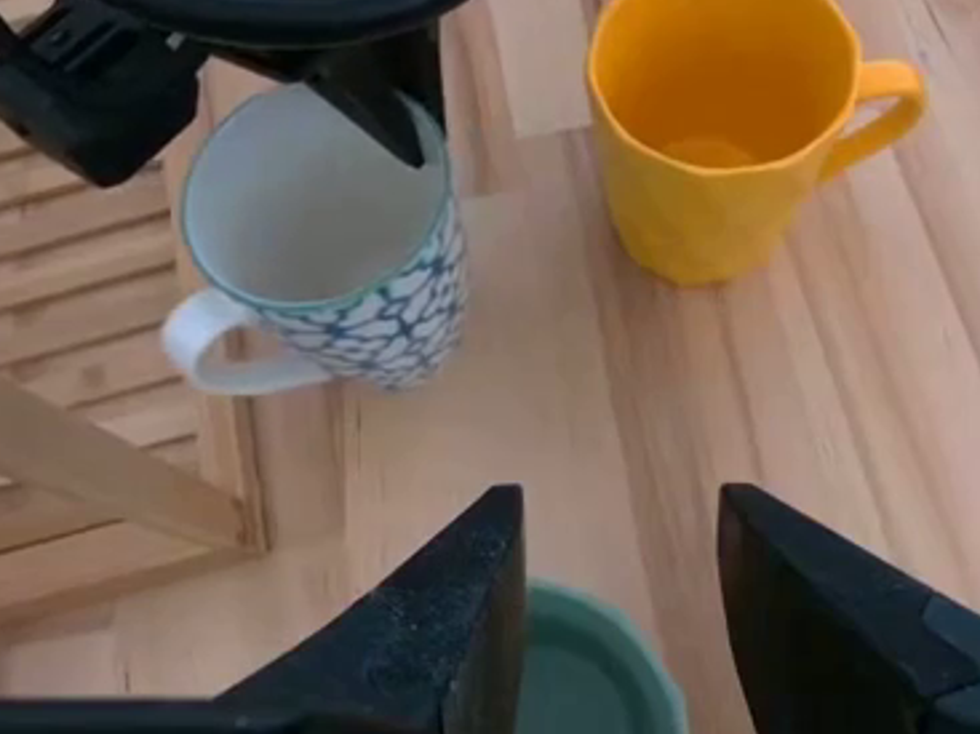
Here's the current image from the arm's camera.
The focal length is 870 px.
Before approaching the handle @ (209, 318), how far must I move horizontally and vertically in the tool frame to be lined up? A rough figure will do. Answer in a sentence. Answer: To center the handle @ (209, 318) on the tool axis, the gripper moves 0.11m left and 0.02m down.
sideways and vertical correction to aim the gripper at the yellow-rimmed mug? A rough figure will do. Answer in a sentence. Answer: The gripper is lined up with the yellow-rimmed mug once it moves 0.06m right and 0.05m up.
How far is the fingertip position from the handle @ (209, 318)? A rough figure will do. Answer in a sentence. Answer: The handle @ (209, 318) sits 0.19m from the gripper's fingertips.
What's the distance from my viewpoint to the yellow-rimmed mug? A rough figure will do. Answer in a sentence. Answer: The camera is separated from the yellow-rimmed mug by 0.34m.
